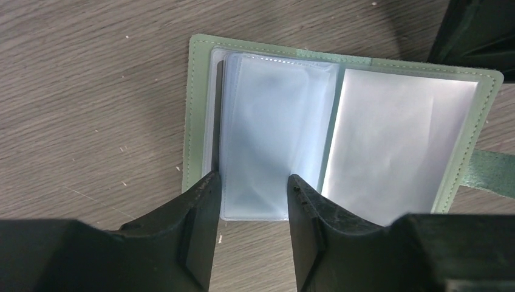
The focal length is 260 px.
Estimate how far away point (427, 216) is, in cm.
3.5
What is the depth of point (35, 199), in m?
0.16
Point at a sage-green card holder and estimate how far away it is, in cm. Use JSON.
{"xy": [365, 124], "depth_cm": 15.1}
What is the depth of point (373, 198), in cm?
16.4
